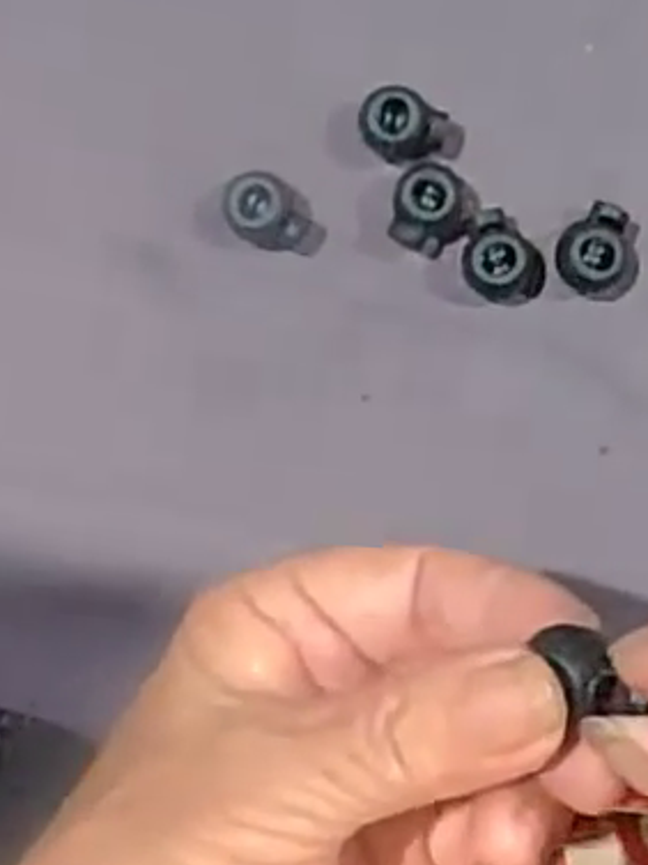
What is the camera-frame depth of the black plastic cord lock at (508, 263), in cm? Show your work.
Edges: (498, 209), (498, 305)
Physical size parallel to the image plane ≈ 2.2 cm
Apparent size = 305 − 209 = 96 px
Focal length ≈ 1340 px
Distance from the camera = focal length × physical size ÷ apparent size = 1340 × 2.2 ÷ 96 = 30.7 cm
